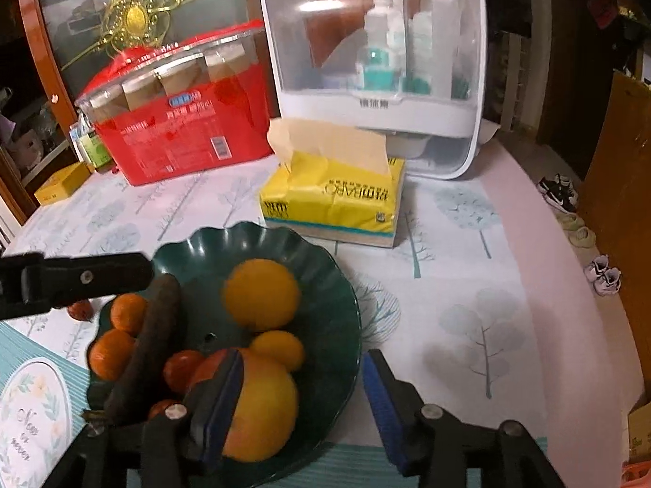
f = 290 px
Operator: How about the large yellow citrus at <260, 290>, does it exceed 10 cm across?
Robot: nope
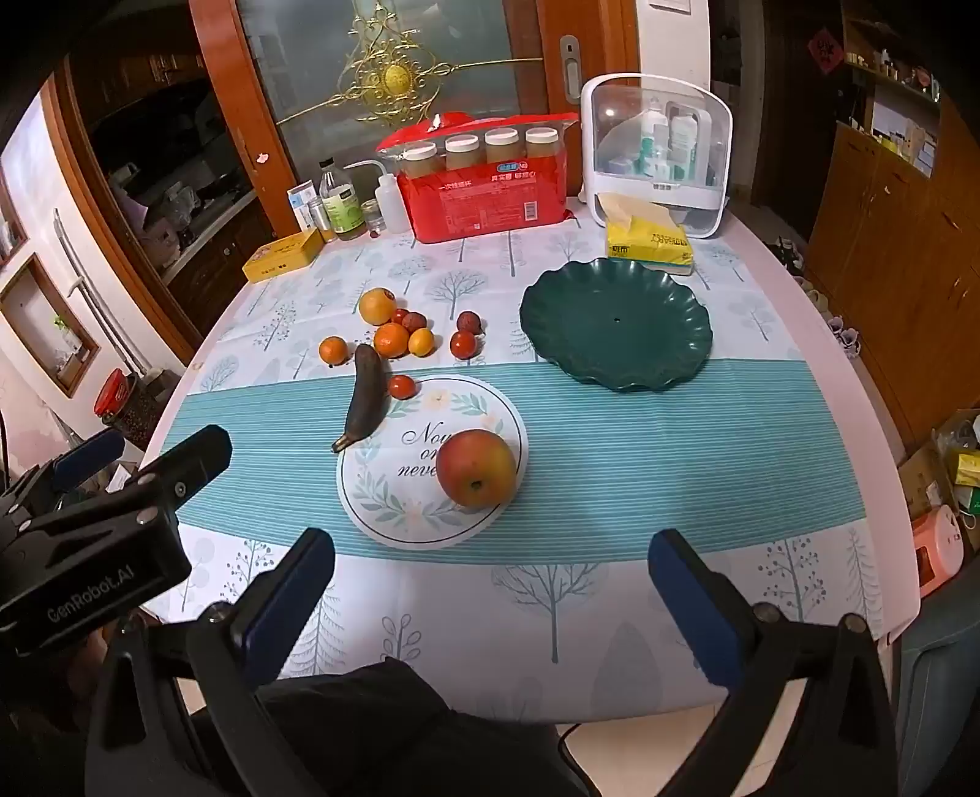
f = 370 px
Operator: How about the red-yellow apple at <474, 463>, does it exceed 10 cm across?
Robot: nope
